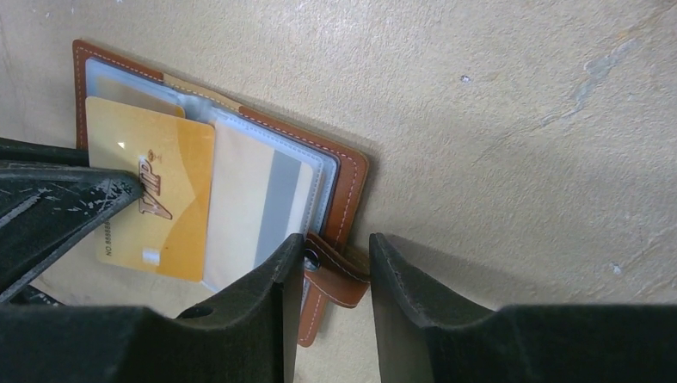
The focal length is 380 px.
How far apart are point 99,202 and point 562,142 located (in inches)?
6.94

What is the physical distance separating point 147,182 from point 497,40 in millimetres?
149

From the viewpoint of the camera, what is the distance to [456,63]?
0.12 metres

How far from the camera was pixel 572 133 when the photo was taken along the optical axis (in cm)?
11.3

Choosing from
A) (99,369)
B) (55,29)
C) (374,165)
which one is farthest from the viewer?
(55,29)

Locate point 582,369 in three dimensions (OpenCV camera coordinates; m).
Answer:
(0.020, 0.015, 0.030)

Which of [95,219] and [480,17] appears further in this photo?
[95,219]

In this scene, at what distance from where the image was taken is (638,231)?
0.11 metres

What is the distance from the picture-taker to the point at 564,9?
0.10m

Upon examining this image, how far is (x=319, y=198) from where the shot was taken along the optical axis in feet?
0.49

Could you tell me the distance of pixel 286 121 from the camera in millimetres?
152

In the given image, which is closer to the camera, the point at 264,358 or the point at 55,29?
the point at 264,358

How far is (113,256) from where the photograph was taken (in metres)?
0.19

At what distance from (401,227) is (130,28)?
0.15m

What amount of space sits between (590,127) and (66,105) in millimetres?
245

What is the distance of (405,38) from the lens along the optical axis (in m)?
0.12

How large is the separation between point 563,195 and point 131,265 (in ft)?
0.64

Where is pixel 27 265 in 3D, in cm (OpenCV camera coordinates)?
(-12.7, 3.0, 15.0)

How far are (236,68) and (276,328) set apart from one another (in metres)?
0.11

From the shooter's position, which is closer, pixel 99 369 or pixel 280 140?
pixel 99 369

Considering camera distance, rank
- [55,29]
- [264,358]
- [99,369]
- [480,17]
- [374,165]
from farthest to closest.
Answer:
[55,29]
[374,165]
[480,17]
[264,358]
[99,369]

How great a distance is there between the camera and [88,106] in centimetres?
15.6

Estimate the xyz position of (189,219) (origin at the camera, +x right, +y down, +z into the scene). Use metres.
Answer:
(-0.070, 0.013, 0.174)
